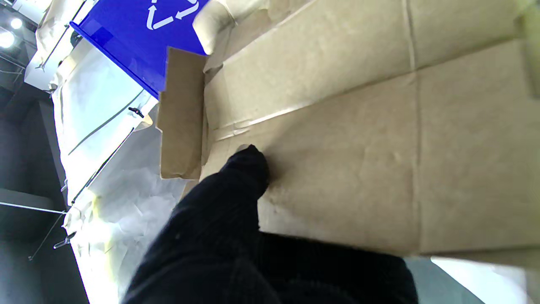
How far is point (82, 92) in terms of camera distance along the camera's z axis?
1720mm

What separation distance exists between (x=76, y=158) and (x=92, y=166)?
0.798ft

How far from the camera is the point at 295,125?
118 millimetres

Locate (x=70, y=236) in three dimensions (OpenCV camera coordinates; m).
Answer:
(-0.999, 0.385, 1.171)

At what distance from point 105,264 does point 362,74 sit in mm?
1221

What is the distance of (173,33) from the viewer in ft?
0.90

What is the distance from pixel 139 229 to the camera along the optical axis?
0.94m

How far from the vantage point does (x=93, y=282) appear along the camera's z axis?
0.96 metres

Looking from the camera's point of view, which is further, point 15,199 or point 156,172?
point 15,199

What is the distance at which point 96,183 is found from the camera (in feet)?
4.00

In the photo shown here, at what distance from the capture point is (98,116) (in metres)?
1.47

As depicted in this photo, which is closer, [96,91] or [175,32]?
[175,32]

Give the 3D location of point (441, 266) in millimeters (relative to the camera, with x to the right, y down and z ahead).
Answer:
(422, 249, 543)

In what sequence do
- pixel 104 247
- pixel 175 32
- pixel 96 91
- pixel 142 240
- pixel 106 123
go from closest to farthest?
1. pixel 175 32
2. pixel 142 240
3. pixel 104 247
4. pixel 106 123
5. pixel 96 91

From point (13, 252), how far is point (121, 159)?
214.0 cm

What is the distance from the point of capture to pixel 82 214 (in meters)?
1.19

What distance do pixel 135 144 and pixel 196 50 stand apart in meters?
1.04

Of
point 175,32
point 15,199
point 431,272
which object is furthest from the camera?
point 15,199

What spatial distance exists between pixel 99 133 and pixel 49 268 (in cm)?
185.9

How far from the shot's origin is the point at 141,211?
0.97 meters

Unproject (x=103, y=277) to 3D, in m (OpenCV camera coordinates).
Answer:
(-0.670, 0.478, 0.946)

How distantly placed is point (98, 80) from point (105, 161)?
2.407ft

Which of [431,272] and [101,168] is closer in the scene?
[431,272]
